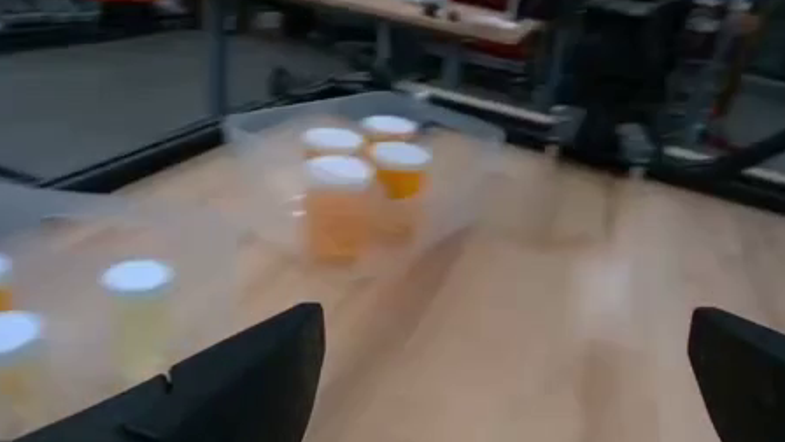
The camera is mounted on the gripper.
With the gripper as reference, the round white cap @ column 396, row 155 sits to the left.
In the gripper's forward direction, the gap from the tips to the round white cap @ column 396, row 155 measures 33.8 centimeters.
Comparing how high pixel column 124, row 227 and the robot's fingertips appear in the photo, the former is higher.
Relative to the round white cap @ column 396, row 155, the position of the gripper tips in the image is lower.
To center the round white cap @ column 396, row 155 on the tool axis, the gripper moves 6.4 centimeters to the left and 3.4 centimeters down.
